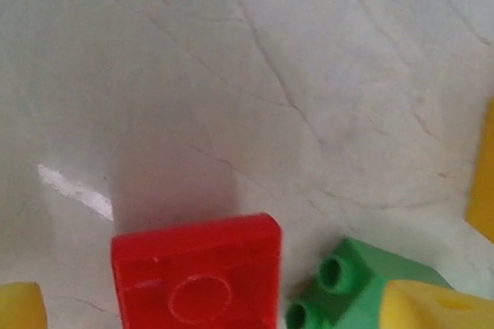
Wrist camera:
When passing the green lego at pixel [359, 312] over to the red lego at pixel [197, 323], does the object travel leftward in the photo?
=> yes
From the camera's view, to catch the red lego at pixel [197, 323] before it topples sideways into the green lego at pixel [359, 312], put the support on its right or left side?
=> right
